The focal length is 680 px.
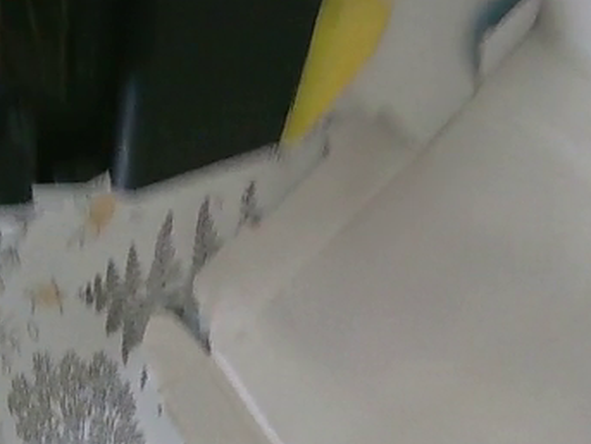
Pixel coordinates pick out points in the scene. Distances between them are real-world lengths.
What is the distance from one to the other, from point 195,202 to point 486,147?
0.110 m

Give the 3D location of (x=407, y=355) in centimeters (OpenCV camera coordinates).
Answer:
(3.5, 4.2, 21.2)

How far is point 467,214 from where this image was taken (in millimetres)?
215

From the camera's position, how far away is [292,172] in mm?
247

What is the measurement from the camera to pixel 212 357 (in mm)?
242

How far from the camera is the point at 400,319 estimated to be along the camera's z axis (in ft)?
0.708

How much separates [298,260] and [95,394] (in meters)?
0.100

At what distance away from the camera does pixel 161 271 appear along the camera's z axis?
0.858 feet

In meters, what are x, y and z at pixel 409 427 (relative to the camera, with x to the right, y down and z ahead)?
(0.035, 0.064, 0.206)

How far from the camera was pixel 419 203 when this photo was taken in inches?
8.78

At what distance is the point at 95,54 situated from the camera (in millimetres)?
120

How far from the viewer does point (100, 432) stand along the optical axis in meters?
0.255

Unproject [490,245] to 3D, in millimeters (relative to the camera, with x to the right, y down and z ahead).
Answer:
(60, 7, 210)

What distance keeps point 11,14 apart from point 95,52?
1.35 inches

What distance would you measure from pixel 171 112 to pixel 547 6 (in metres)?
0.139

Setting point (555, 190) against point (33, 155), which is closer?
point (33, 155)

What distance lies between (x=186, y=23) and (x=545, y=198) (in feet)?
0.434

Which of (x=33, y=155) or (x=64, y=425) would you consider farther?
(x=64, y=425)

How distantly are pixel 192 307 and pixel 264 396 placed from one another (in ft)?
0.150

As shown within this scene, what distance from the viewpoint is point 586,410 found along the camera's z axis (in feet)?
0.611

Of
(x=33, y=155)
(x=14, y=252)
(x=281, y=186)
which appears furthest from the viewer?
(x=14, y=252)

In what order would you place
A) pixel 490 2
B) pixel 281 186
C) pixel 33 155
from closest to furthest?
pixel 33 155 → pixel 490 2 → pixel 281 186

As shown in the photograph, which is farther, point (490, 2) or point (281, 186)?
point (281, 186)
